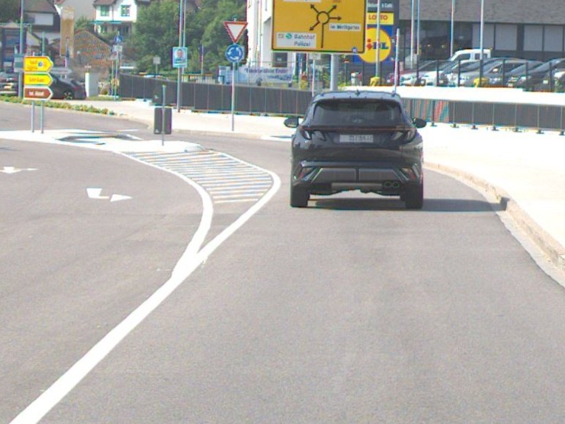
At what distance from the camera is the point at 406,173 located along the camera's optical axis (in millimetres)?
34206

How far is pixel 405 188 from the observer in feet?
114

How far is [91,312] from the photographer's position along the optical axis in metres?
18.5

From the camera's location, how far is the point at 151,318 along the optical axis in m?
17.8

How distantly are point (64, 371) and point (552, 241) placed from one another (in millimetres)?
13560

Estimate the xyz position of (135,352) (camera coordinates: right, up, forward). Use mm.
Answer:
(-892, -851, 15481)

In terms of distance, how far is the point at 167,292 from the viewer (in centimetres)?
2010

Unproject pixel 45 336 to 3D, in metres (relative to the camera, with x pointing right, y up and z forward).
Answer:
(-1.53, -0.80, 16.42)

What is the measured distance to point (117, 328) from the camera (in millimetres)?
17131

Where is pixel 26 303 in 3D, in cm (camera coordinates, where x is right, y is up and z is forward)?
(-193, -69, 1925)

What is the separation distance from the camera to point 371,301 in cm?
1947

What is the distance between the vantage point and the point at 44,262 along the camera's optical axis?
23.7 m

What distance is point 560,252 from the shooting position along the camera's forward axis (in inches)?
1007

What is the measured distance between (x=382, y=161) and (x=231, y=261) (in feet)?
34.6
